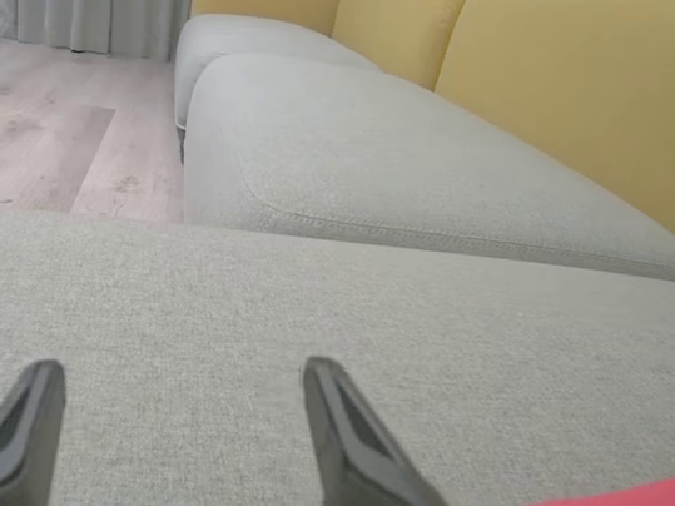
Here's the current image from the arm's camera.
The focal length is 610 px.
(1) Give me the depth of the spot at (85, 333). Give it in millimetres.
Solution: Depth: 265 mm.
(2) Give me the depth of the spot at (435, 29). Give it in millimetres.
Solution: Depth: 1796 mm.
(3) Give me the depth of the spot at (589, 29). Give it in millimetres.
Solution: Depth: 1191 mm.
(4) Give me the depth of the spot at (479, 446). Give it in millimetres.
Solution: Depth: 265 mm.
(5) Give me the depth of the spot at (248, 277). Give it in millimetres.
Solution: Depth: 364 mm.
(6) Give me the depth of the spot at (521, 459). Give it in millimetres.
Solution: Depth: 265 mm.
